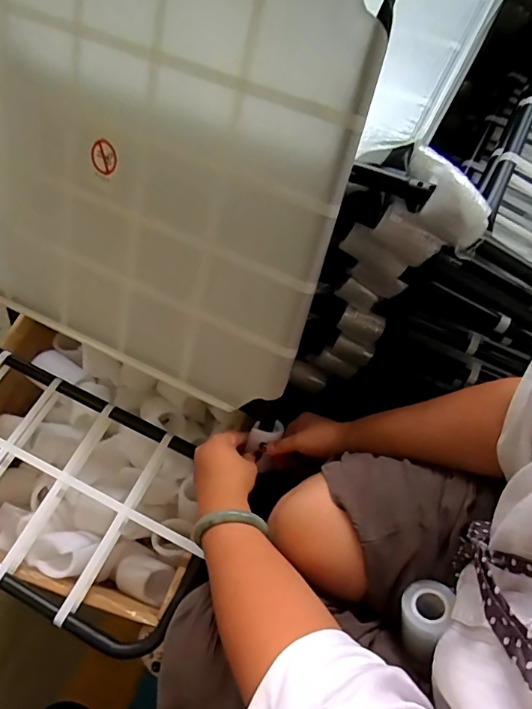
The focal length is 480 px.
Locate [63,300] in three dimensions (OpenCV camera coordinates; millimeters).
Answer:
(-271, -67, 667)

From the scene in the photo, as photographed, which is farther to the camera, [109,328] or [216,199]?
[109,328]

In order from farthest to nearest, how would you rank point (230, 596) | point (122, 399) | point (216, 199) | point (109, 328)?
point (122, 399), point (109, 328), point (216, 199), point (230, 596)

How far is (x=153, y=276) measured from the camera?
0.587 meters

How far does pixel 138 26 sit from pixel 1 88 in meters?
0.196

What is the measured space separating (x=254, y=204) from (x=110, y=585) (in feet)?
1.873

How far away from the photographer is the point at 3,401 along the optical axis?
0.787 m

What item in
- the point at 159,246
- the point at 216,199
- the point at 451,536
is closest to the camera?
the point at 451,536

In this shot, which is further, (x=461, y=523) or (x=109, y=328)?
(x=109, y=328)

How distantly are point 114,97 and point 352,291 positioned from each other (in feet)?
1.160

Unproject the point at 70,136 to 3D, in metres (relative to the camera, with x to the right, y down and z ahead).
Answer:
(-0.218, -0.241, 0.576)

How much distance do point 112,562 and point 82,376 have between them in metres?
0.314

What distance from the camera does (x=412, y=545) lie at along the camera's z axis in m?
0.417

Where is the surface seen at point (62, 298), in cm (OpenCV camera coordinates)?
(-27.1, -7.0, 66.5)

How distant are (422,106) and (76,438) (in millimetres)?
664

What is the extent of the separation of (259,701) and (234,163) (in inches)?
18.16

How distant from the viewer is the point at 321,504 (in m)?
0.449

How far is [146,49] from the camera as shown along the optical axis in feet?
1.670

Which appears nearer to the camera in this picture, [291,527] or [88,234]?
[291,527]

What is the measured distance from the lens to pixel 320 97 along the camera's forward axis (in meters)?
0.455

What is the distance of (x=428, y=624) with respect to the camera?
15.43 inches

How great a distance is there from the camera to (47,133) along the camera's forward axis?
585 millimetres

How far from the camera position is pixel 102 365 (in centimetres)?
82.7
